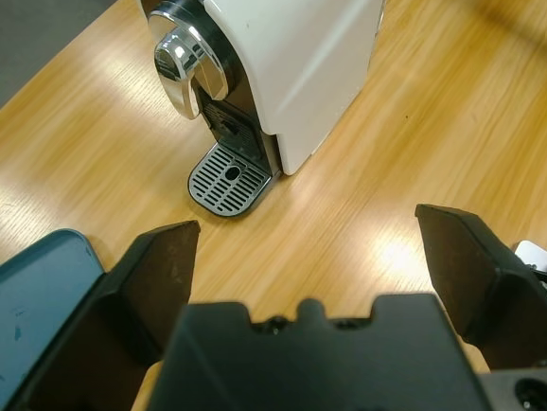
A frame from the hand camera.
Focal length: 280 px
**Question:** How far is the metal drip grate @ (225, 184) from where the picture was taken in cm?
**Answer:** About 33.0 cm.

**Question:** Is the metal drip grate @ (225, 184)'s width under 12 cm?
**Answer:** Yes.

